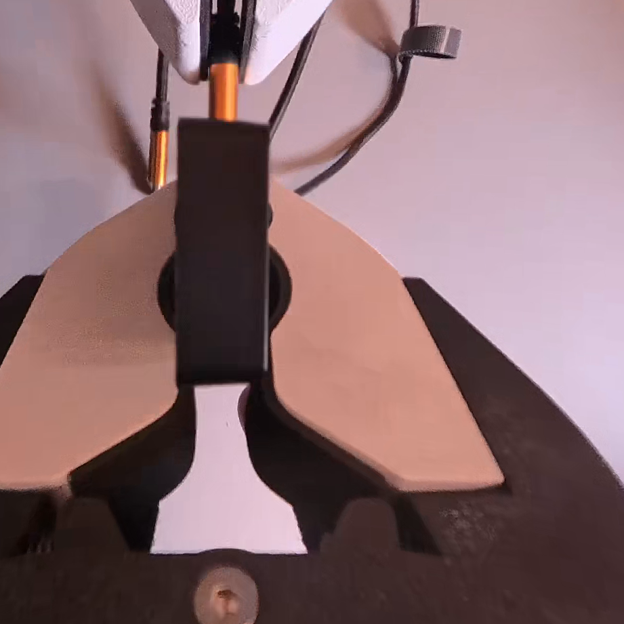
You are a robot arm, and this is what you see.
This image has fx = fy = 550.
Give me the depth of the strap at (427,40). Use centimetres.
25.6 centimetres.
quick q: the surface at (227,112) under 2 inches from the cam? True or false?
False
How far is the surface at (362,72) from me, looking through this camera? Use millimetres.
Looks like 263 millimetres.
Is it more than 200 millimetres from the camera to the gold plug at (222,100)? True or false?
False
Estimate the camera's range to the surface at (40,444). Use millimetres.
Roughly 67 millimetres.
